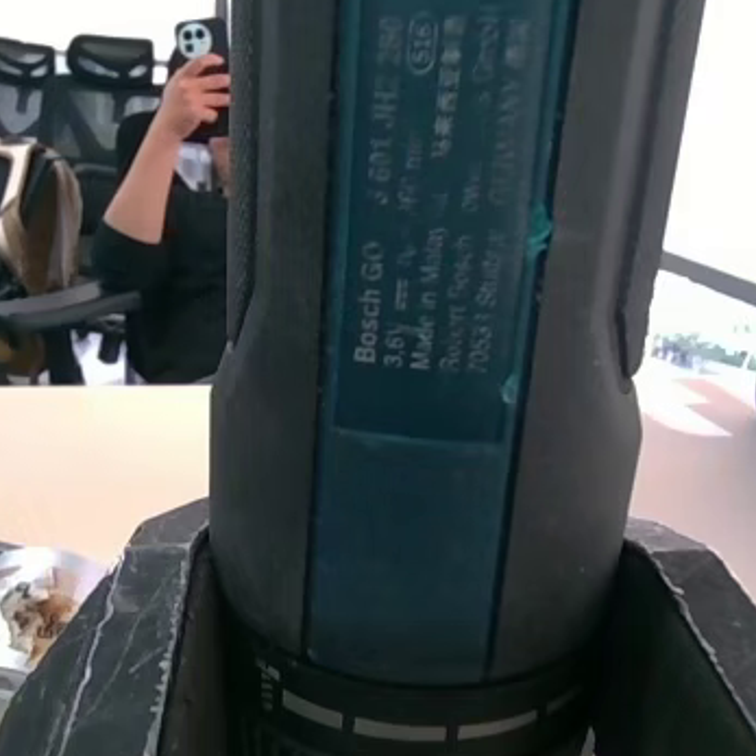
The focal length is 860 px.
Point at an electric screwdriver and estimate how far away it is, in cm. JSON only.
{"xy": [454, 160], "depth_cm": 5.8}
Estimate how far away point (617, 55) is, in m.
0.057
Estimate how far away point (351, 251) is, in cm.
6.0
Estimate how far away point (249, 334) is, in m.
0.066
